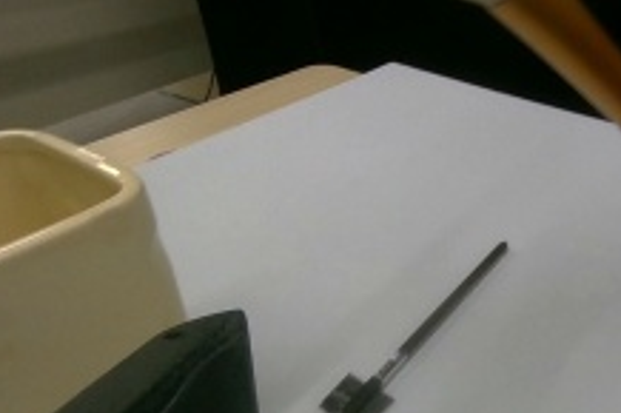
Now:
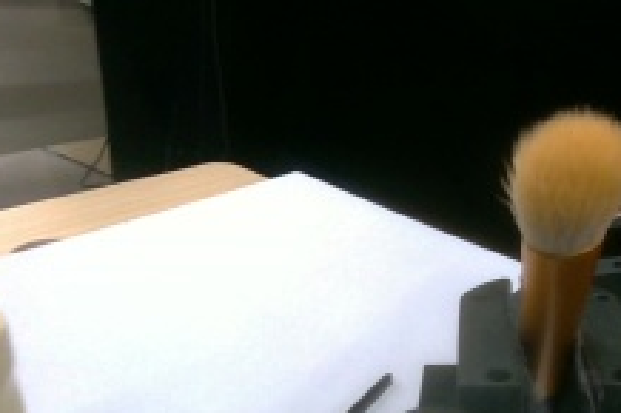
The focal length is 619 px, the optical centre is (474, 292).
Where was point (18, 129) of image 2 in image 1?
[135, 72]
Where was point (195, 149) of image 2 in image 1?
[292, 61]
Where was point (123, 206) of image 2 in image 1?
[234, 114]
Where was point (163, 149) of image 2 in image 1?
[264, 72]
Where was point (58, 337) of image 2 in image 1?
[193, 229]
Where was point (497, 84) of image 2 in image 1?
out of view
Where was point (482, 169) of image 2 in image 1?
hidden
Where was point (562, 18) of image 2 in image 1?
out of view
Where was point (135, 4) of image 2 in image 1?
out of view
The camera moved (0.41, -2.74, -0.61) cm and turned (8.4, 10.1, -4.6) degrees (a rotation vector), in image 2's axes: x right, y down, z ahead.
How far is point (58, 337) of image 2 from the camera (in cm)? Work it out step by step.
Match in image 1: (193, 229)
Lens distortion: small
Without the rotation = (193, 229) rotated by (-8.4, -10.1, 4.6) degrees = (54, 289)
Shift in y = 289 − 337 = -48 px
Pixels from centre = 289 − 292 = -3 px
Depth = (focal length × move down − pixels from centre × move ahead) / shift = (619 × (-2.74) − (-3) × (-0.61)) / (-48) = (-1696.06 − 1.83) / (-48) = -1697.89 / (-48) = 35.4 cm
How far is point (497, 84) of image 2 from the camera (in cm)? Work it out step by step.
Match in image 1: out of view, so can't triangulate
Depth by eye ≈ 107.2 cm
